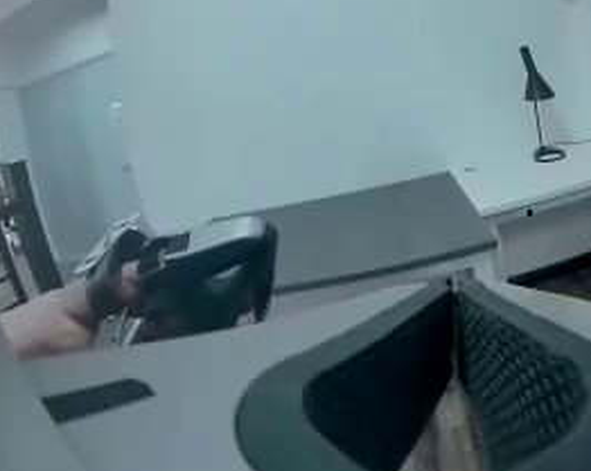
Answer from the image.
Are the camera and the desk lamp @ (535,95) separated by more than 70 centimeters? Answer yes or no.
Yes.
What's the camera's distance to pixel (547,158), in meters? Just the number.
1.064
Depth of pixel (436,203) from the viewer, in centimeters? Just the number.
106.7
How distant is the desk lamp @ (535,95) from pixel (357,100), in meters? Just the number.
0.758
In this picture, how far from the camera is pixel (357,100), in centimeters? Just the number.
137.5
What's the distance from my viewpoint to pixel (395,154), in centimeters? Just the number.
141.2
